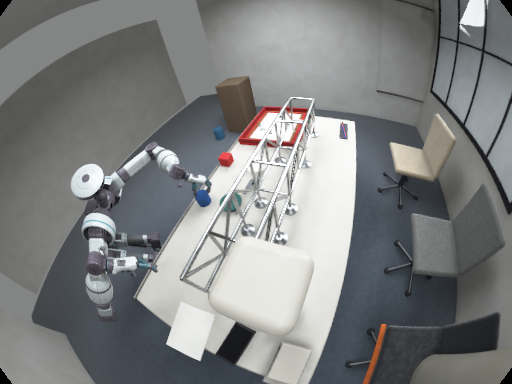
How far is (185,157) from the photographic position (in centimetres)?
312.5

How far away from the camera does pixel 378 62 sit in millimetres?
2203

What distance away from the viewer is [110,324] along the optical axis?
133.6 cm

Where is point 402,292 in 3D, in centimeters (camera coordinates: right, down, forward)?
(134.5, 92.3, 116.7)

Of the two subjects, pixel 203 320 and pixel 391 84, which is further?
pixel 391 84

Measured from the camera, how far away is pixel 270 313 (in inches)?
8.24

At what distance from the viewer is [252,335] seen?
2.296ft

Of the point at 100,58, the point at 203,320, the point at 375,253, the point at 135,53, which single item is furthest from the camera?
the point at 135,53

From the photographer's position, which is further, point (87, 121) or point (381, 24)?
point (87, 121)

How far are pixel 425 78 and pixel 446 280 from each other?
3.226 m

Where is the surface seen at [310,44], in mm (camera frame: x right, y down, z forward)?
(968, -2619, 2499)

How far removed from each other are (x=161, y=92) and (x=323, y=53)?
4.211m

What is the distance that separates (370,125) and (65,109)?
5949 millimetres

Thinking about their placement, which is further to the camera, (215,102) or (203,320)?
(215,102)

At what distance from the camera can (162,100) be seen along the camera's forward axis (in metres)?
4.368

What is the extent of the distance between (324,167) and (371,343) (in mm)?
1547

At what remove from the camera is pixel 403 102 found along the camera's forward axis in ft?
8.154

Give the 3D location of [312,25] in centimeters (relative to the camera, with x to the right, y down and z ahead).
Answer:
(96.6, -284.7, 219.5)

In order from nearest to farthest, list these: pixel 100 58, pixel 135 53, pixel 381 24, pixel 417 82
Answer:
1. pixel 381 24
2. pixel 417 82
3. pixel 100 58
4. pixel 135 53

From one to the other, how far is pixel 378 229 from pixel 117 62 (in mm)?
5739

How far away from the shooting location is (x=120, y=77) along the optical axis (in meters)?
2.982

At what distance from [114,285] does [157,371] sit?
47.72 inches

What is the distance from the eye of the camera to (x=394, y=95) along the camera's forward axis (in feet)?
8.110
